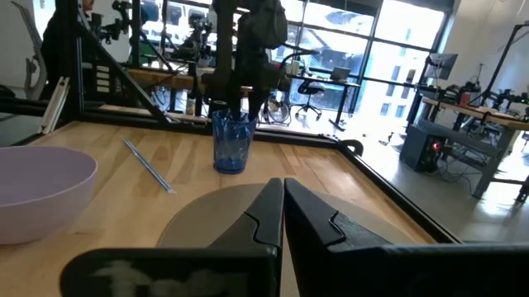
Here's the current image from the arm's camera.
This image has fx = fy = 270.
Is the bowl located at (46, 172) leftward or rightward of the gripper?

Left

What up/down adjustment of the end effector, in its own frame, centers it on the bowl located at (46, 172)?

Down by 10.3 cm

